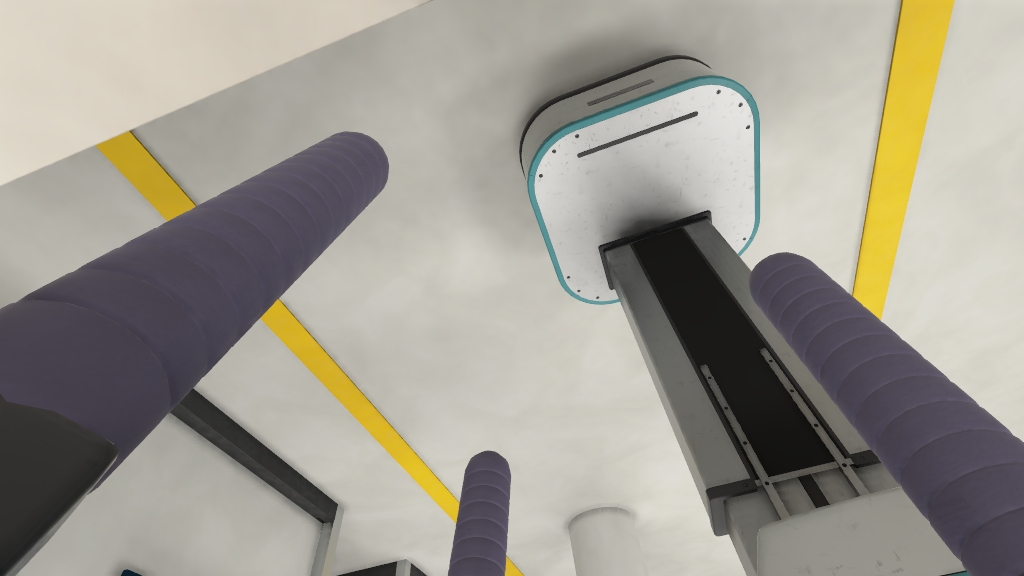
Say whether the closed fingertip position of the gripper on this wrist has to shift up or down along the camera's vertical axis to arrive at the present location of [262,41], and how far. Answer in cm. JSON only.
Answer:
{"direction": "up", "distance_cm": 15.3}

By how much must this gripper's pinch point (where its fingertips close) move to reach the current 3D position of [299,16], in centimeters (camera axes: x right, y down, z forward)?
(-13.1, -16.4, 12.2)

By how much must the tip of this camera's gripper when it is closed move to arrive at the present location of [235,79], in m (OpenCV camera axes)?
(-0.178, -0.136, 0.139)

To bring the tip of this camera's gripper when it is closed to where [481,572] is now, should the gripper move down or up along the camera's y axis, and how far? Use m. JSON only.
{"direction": "down", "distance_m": 0.072}

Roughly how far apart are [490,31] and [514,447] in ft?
5.355

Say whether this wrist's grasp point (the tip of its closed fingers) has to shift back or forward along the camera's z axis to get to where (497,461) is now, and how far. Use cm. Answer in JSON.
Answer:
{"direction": "forward", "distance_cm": 2.1}

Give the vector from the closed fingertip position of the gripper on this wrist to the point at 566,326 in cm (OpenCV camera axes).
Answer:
(18.2, 12.7, 146.1)

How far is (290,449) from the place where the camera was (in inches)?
75.32

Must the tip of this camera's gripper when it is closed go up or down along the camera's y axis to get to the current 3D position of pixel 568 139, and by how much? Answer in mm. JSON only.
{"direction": "up", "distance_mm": 309}

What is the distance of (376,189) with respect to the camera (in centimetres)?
10.5

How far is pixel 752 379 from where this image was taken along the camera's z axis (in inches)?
28.13

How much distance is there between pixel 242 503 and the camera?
1764 millimetres

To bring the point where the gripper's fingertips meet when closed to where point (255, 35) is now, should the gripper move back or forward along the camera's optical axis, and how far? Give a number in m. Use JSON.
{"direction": "forward", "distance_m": 0.126}

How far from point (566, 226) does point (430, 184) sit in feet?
1.368

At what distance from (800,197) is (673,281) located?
71.9 cm

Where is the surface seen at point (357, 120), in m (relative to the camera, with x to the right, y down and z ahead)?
(-0.378, -0.410, 1.120)

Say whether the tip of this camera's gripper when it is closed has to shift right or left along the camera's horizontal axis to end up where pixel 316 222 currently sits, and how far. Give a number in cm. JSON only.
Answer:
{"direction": "left", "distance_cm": 4.1}

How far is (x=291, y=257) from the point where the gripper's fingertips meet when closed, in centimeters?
8.5

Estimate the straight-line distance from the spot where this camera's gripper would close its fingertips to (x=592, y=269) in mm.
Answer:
1010

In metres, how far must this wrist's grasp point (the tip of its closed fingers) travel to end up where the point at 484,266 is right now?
1.282
